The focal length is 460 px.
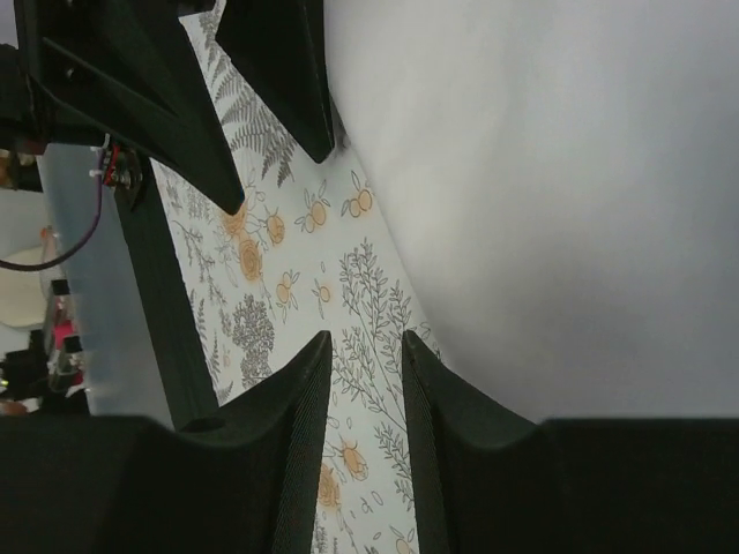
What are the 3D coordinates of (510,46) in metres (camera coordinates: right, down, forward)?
(0.044, -0.073, 0.139)

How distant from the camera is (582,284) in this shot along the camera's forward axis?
0.136 meters

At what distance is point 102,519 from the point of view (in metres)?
0.030

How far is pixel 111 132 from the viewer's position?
0.161m

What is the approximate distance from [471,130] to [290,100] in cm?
8.5

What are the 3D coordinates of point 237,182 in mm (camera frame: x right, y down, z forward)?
(-47, -35, 161)

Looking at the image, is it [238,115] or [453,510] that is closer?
[453,510]

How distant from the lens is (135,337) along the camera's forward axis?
51.9cm

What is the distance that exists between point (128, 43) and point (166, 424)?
422 millimetres

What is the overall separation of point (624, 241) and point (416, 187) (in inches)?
2.85

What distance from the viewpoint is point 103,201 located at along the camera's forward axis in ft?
1.848

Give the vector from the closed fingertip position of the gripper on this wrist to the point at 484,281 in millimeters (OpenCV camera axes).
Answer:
(40, -20, 4)

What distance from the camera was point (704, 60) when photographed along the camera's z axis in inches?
4.23

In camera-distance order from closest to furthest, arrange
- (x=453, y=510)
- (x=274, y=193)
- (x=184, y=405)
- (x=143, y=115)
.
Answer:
1. (x=453, y=510)
2. (x=143, y=115)
3. (x=274, y=193)
4. (x=184, y=405)

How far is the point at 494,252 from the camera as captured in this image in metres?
0.148

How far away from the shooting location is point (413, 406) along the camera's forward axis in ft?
0.352

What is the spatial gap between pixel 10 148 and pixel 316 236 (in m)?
0.353

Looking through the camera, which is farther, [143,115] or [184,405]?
[184,405]

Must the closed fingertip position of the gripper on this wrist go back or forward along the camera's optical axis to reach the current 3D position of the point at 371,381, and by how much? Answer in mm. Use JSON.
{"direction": "forward", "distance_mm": 75}

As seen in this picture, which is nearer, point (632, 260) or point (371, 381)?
point (632, 260)

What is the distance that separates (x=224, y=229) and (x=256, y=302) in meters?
0.064

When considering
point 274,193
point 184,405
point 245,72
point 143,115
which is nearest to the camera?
point 143,115

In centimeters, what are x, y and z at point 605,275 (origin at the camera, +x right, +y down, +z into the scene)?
(6.7, -0.2, 12.9)

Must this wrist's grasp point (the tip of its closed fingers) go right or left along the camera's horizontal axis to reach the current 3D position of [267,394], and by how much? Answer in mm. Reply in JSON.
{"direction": "left", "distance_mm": 20}

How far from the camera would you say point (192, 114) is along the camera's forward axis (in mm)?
144

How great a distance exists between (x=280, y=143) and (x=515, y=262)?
0.168 m

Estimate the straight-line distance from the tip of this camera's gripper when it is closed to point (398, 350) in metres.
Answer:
0.061
